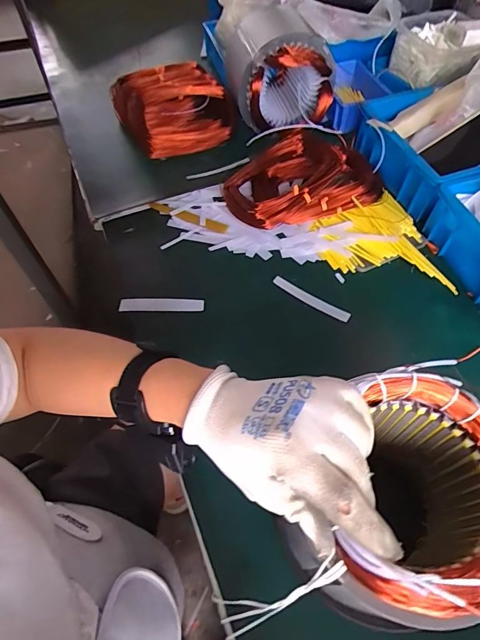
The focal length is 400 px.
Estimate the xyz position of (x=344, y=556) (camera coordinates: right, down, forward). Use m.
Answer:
(0.062, 0.142, 0.238)

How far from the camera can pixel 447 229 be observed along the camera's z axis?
1.752 ft

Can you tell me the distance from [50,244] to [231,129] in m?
1.053

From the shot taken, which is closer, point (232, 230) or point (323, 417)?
point (323, 417)

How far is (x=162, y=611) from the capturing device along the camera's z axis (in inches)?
17.96

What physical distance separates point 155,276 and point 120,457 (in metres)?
0.277

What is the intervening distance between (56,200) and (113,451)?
4.229 ft

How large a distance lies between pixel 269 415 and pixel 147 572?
0.347 m

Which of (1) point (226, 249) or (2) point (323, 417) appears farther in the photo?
(1) point (226, 249)

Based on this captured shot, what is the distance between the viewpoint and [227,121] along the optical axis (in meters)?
0.679

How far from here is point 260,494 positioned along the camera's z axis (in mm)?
250

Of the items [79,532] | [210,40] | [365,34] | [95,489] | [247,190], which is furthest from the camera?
[210,40]

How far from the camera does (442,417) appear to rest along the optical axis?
0.291 m

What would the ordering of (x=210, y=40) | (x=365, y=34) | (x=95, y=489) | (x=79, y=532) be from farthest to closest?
(x=210, y=40), (x=365, y=34), (x=95, y=489), (x=79, y=532)

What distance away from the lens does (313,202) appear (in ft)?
1.889

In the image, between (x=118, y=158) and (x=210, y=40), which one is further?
(x=210, y=40)

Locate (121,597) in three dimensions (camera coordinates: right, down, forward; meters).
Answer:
(-0.125, 0.293, 0.418)

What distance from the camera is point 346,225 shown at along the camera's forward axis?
1.906 ft

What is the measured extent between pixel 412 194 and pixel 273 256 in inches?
9.12

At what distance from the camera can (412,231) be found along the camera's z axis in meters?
0.581

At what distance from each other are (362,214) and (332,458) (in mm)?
447

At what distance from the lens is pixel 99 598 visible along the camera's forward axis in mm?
402

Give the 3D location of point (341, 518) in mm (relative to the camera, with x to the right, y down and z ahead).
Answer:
(54, 105, 210)
